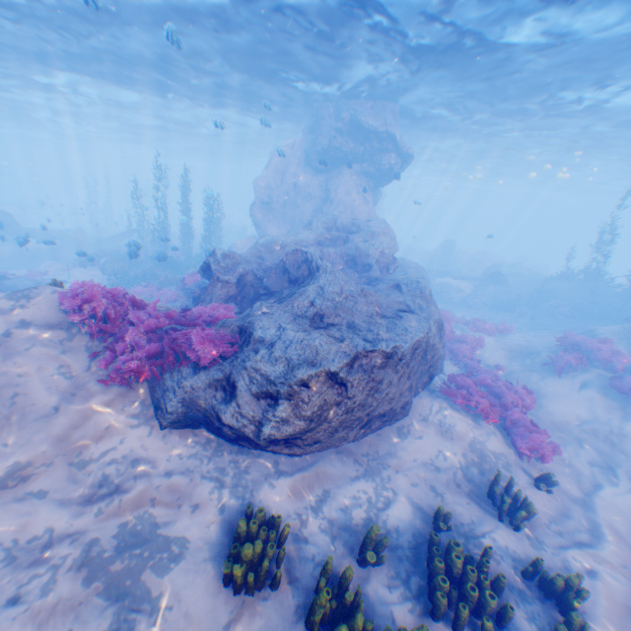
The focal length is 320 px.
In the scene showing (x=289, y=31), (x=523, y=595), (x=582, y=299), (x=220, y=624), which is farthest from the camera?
(x=582, y=299)

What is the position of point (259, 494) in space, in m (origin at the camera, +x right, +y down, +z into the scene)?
(-1.02, 3.27, 5.77)

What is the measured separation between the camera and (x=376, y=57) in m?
15.1

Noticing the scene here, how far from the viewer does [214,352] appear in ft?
20.5

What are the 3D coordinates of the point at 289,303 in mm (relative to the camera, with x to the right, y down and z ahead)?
(-646, -305, 7805)

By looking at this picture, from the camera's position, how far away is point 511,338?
16.9 metres

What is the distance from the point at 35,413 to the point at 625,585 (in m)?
10.9

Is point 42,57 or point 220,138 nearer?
point 42,57

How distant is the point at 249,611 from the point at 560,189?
230 ft

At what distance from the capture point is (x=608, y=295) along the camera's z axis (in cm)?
2283

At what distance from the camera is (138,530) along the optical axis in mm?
4648

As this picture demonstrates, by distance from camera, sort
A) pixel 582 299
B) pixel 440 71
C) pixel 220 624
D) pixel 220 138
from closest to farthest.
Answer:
pixel 220 624, pixel 440 71, pixel 582 299, pixel 220 138

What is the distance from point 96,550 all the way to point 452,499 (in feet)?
21.2

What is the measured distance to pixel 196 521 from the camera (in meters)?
4.98

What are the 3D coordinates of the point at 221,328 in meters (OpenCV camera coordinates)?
(-2.09, 0.30, 7.01)

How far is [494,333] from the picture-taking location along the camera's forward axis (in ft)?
58.9

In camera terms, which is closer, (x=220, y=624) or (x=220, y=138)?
(x=220, y=624)

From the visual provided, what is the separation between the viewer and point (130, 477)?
17.2 ft

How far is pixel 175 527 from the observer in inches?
189

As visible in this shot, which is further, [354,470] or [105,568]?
[354,470]

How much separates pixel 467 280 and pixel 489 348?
638 inches

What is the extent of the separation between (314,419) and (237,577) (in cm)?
249

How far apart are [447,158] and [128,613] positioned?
141ft
